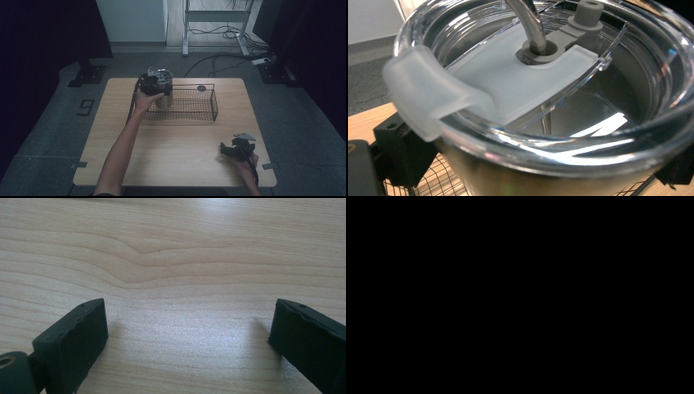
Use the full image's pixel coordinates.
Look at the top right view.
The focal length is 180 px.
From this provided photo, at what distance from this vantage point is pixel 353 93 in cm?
102.8

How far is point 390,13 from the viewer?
4.038 ft

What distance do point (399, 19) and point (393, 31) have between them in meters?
0.101

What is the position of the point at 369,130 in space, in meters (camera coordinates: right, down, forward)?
(-0.244, 0.052, 0.283)

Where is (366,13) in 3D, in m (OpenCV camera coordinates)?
(-1.023, -0.560, 1.165)

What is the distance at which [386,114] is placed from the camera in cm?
30.1

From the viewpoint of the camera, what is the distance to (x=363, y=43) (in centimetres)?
130.3

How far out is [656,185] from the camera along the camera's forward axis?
24.8 cm

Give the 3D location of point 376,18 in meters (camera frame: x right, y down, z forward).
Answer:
(-0.994, -0.550, 1.212)

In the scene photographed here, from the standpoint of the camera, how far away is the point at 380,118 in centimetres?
29.7

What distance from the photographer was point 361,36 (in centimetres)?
123.4

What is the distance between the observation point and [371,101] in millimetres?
1002

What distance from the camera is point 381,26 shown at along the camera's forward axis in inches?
49.36
